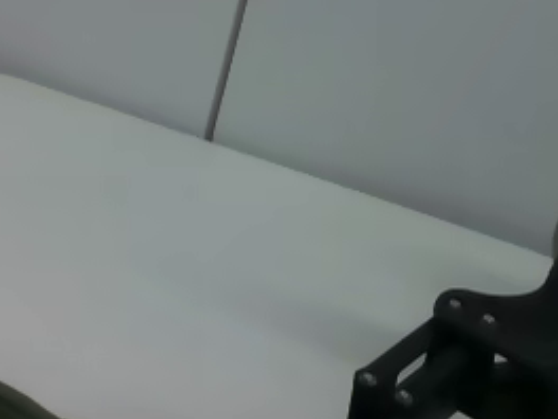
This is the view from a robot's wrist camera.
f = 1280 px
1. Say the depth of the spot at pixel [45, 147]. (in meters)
Depth: 0.795 m.
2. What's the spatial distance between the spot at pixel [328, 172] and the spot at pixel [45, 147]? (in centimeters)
Looks like 20.1 cm.
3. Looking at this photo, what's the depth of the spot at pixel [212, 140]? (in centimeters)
Estimated at 90.1 cm.
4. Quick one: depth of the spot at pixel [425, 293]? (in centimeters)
Roughly 72.5 cm from the viewpoint.
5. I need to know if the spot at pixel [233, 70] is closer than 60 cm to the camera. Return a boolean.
false
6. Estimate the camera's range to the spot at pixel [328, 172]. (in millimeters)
It's about 885 mm away.
